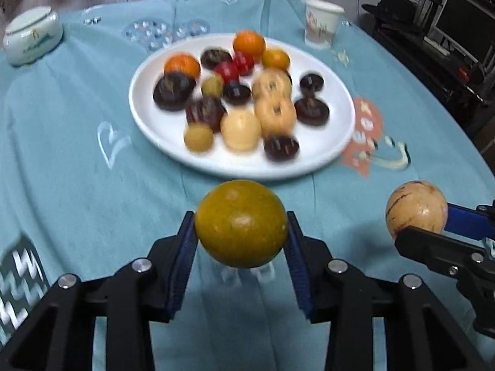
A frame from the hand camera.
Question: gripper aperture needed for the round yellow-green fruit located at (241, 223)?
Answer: about 3.8 centimeters

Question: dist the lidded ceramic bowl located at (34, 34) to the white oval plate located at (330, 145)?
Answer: about 51.1 centimeters

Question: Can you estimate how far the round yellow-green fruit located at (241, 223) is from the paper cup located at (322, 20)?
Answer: about 41.4 centimeters

